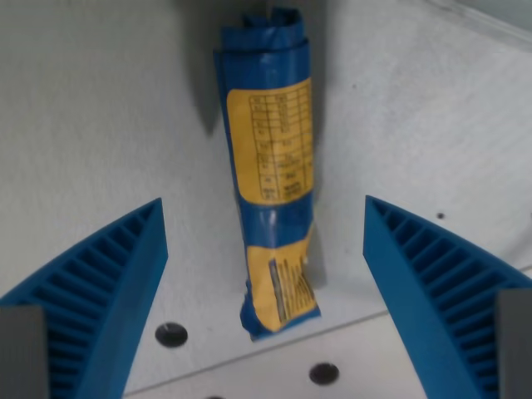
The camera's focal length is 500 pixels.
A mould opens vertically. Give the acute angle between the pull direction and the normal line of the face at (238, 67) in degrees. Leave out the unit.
35
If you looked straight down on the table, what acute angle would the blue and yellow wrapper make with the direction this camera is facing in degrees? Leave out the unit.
2
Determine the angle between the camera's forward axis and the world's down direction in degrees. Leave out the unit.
27
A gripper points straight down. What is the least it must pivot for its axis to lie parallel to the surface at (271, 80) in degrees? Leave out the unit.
84
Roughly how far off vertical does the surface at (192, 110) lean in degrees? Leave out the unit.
90
